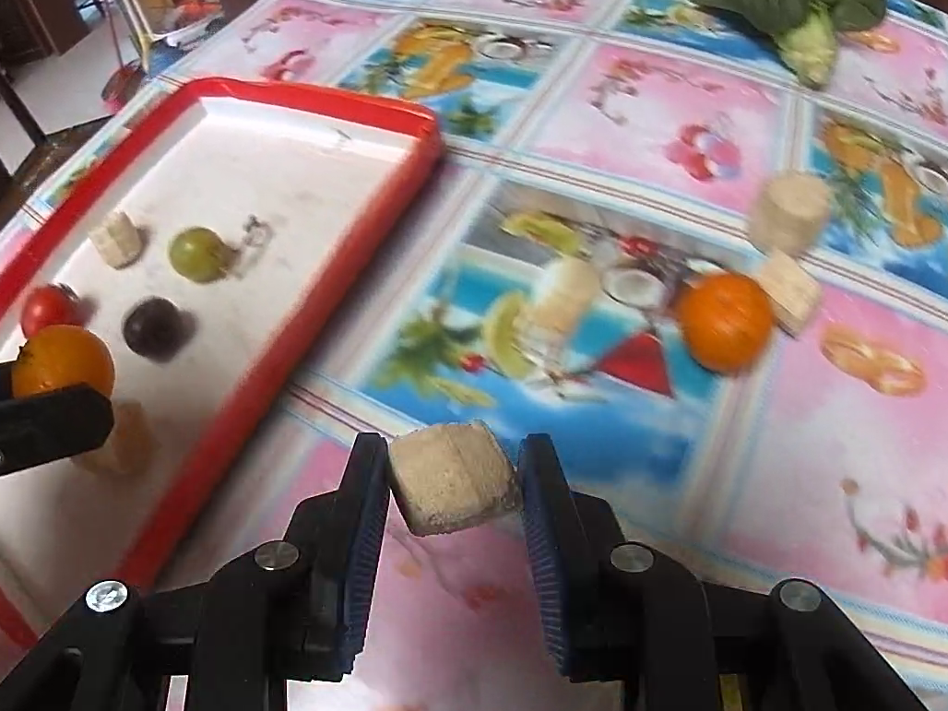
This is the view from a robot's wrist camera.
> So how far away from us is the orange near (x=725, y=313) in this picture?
It's about 0.174 meters away.
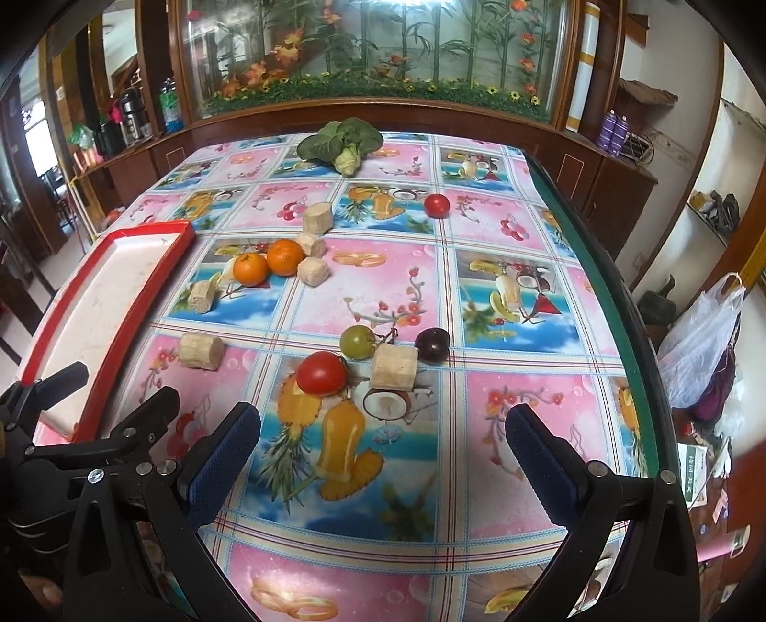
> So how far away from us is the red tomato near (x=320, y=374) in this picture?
It's about 0.185 meters away.
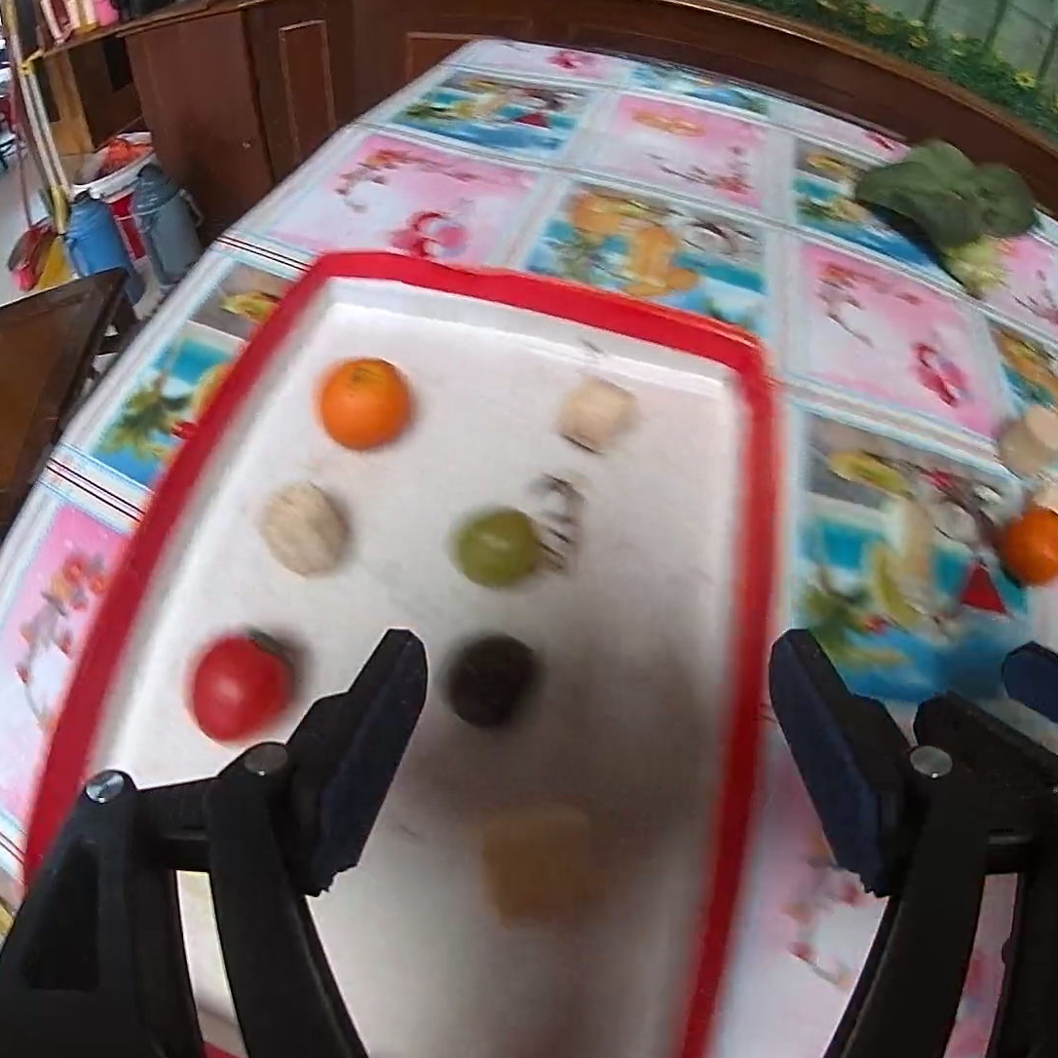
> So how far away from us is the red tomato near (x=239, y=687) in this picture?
It's about 0.135 meters away.
